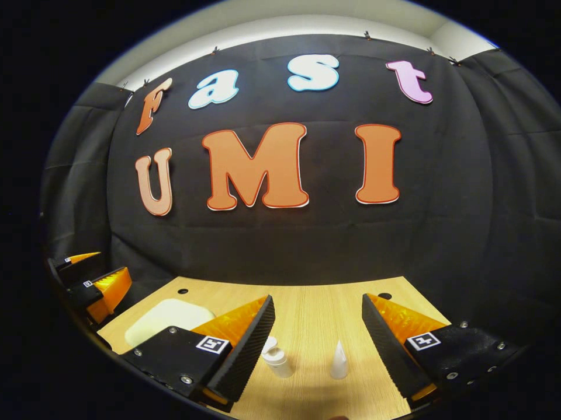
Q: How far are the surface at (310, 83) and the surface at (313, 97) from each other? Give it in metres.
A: 0.070 m
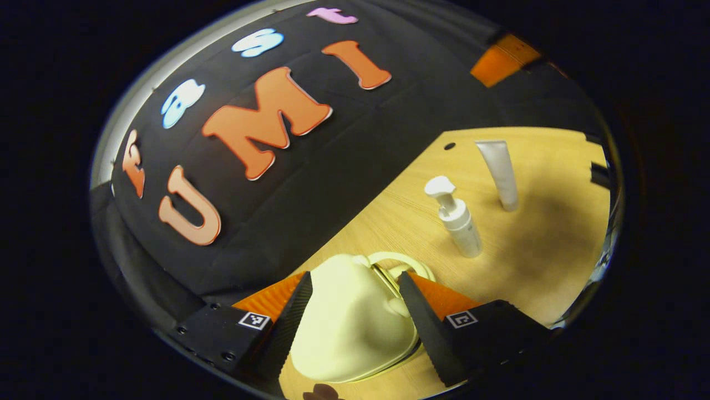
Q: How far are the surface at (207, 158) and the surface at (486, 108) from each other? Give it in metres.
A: 1.060 m
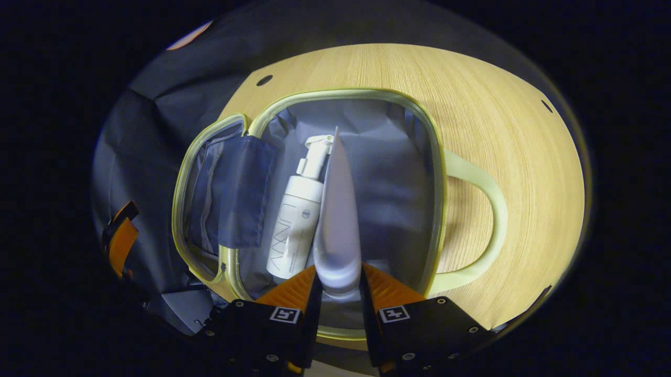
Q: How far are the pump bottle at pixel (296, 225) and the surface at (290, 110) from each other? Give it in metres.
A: 0.170 m
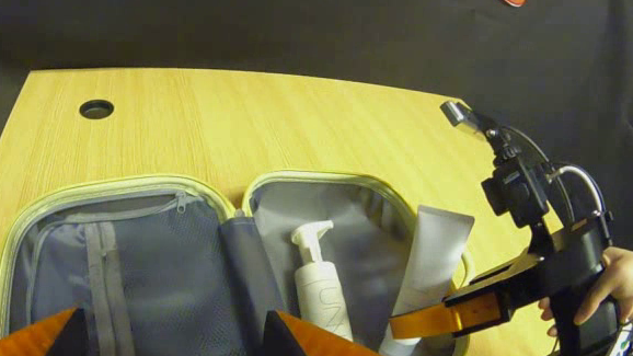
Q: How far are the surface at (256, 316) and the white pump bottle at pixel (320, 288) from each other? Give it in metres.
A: 0.094 m
